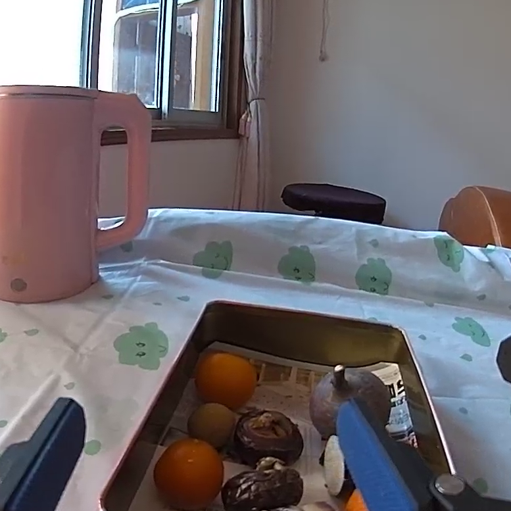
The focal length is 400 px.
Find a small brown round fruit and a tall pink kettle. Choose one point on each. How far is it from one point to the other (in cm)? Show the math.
Small brown round fruit: pixel (212, 422), depth ≈ 21.3 cm
Tall pink kettle: pixel (40, 238), depth ≈ 36.4 cm
Offset in the image plane ≈ 20.8 cm
Depth offset = 36.4 - 21.3 = 15.1 cm
Distance = √(offset in the image plane² + depth offset²) = √(20.8² + 15.1²) = 25.7 cm
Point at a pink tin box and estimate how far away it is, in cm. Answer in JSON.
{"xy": [292, 348], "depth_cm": 30.2}
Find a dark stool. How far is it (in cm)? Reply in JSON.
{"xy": [336, 202], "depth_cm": 200.1}
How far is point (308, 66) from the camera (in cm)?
225.6
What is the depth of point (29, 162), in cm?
33.6
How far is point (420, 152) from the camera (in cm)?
214.9
